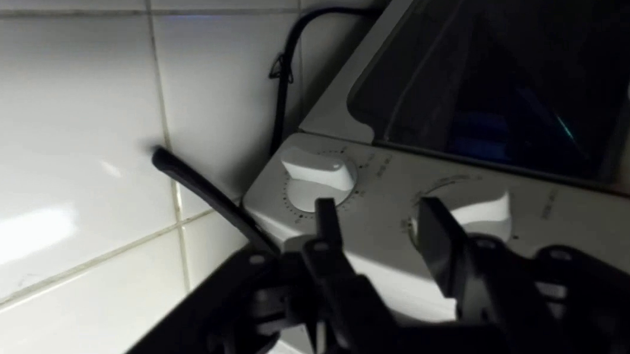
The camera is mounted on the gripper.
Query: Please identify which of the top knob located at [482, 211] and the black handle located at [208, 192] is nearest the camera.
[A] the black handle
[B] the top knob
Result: B
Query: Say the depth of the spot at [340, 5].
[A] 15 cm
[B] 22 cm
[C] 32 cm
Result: C
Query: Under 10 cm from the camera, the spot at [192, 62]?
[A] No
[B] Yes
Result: A
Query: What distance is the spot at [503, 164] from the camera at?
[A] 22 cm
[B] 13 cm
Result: A
